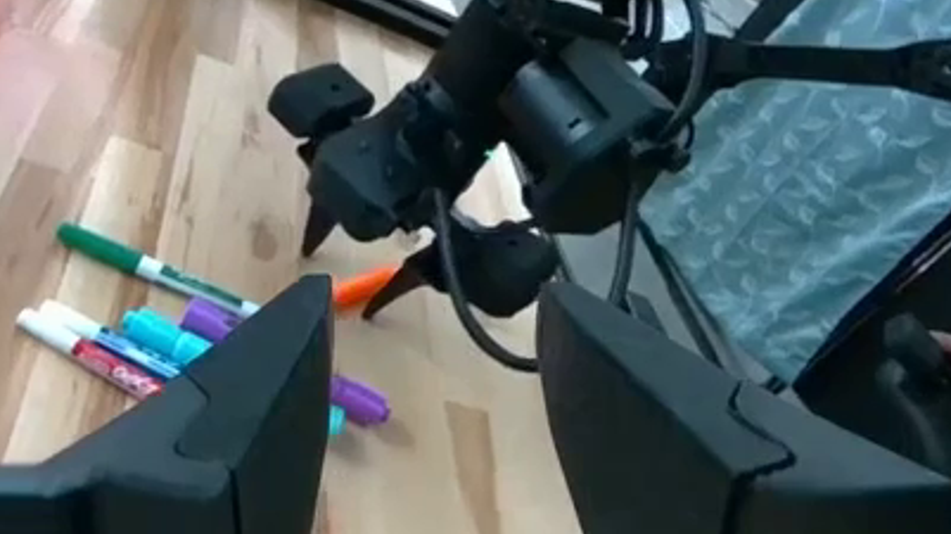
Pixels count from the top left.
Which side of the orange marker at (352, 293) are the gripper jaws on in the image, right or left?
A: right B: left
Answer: A
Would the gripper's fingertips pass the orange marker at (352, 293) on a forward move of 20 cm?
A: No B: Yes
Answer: A
